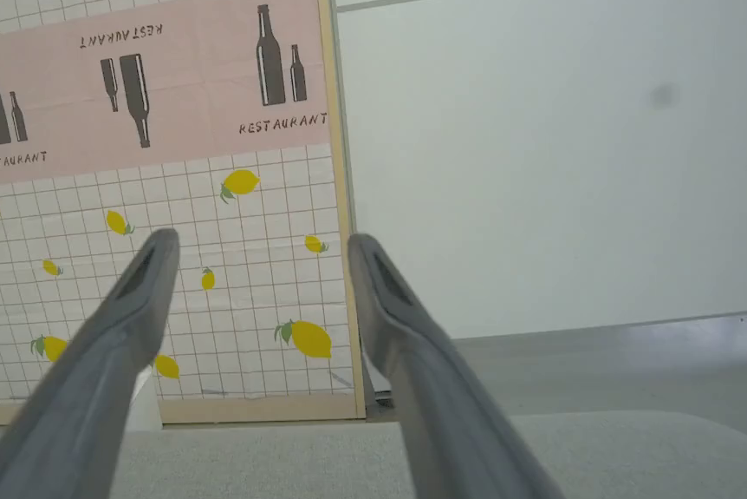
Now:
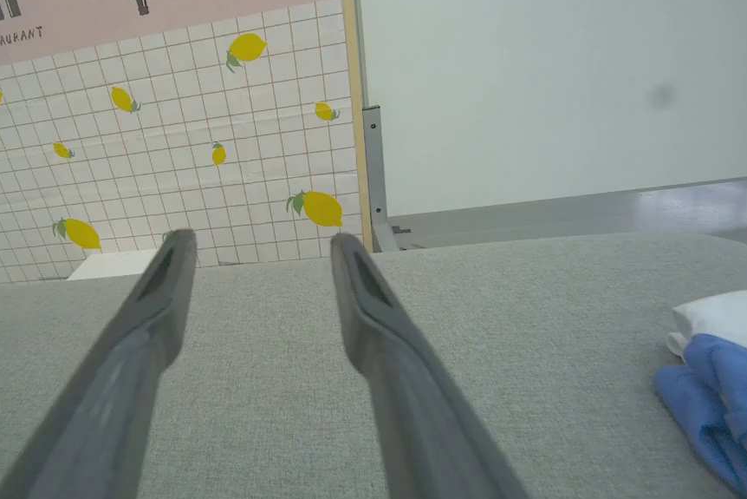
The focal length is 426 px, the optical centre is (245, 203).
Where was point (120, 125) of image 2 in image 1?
[112, 246]
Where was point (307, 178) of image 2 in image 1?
[296, 307]
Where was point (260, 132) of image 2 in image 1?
[250, 260]
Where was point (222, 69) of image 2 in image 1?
[216, 200]
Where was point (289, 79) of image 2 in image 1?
[279, 213]
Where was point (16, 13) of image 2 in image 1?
[23, 138]
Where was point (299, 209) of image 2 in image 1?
[287, 338]
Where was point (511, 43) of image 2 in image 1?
[490, 183]
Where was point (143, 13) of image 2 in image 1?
[144, 146]
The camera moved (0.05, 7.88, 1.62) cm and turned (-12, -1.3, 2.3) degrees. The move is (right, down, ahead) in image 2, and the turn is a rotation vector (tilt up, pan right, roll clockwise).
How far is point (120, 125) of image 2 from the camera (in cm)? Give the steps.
Same point in image 1: (112, 246)
Lens distortion: small
With the camera's turn undone = (112, 246) rotated by (12, 1.3, -2.3) degrees = (123, 162)
Disparity in y = 162 - 125 = 37 px
Pixels from centre = 162 - 203 = -41 px
Depth = (focal length · move down - pixels from centre · move ahead) / disparity = (426 · 7.88 - (-41) · 1.62) / 37 = (3356.88 - (-66.42)) / 37 = 3423.3 / 37 = 92.5 cm
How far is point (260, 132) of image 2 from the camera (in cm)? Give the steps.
Same point in image 1: (250, 260)
Lens distortion: small
With the camera's turn undone = (250, 260) rotated by (12, 1.3, -2.3) degrees = (260, 170)
Disparity in y = 170 - 132 = 38 px
Pixels from centre = 170 - 203 = -33 px
Depth = (focal length · move down - pixels from centre · move ahead) / disparity = (426 · 7.88 - (-33) · 1.62) / 38 = (3356.88 - (-53.46)) / 38 = 3410.34 / 38 = 89.7 cm
